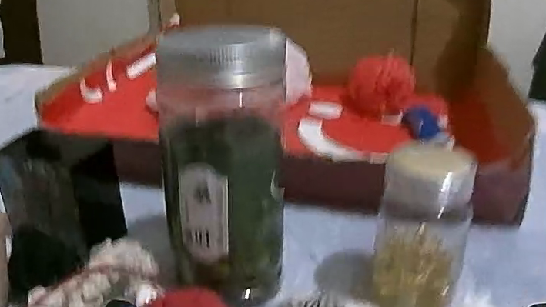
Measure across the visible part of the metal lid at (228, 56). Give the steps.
Physical span ≈ 5.2 cm
Opposite edges: (156, 56), (285, 57)
Apparent span = sqrt((285 - 156)^2 + (57 - 56)^2) = 129 px
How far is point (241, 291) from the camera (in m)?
0.218
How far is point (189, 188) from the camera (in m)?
0.193
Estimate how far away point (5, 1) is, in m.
1.334
